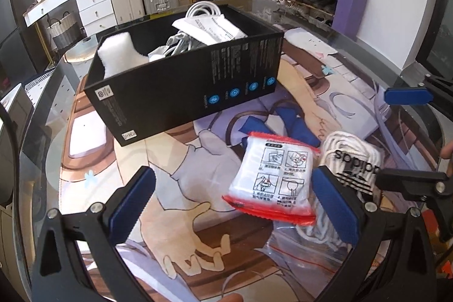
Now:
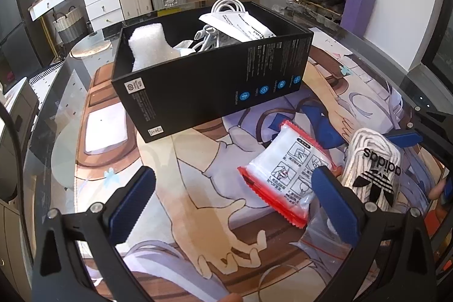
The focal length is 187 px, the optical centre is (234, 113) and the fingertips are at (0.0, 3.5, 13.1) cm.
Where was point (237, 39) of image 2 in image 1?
[204, 43]
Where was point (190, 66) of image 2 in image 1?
[156, 72]
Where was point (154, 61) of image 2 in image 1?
[122, 68]
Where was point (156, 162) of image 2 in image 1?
[129, 165]
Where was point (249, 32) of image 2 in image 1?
[220, 35]
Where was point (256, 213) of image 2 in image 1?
[220, 217]
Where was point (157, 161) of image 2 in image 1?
[130, 164]
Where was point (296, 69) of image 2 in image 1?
[268, 70]
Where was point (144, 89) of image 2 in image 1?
[113, 96]
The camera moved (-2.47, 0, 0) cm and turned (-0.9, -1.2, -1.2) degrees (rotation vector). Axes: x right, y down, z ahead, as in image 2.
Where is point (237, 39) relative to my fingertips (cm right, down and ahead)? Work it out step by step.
Same point in image 1: (204, 43)
Lens distortion: small
Corrected for the turn = (204, 43) rotated by (0.9, 1.2, 1.2) degrees = (209, 39)
Disparity in x = 209 − 237 = -28 px
Pixels from centre = 209 − 234 = -25 px
Depth = (focal length × move right − pixels from centre × move ahead) ÷ disparity = (187 × (-2.47) − (-25) × 0) ÷ (-28) = (-461.89 − 0) ÷ (-28) = -461.89 ÷ (-28) = 16.5 cm
Right of the camera ≈ 0.3 cm
Down from the camera ≈ -6.9 cm
From the fingertips = (right, down, depth) − fingertips = (0.3, -6.9, 16.5) − (0.0, 3.5, 13.1) = (0.3, -10.4, 3.4) cm
Between the fingers? no
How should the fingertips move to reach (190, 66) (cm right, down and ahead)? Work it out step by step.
Same point in image 1: (156, 72)
Lens distortion: too large to triangulate
Depth by eye ≈ 12.6 cm
Right of the camera ≈ -3.1 cm
Down from the camera ≈ -3.3 cm
From the fingertips = (right, down, depth) − fingertips = (-3.1, -3.3, 12.6) − (0.0, 3.5, 13.1) = (-3.1, -6.8, -0.5) cm
Between the fingers? no
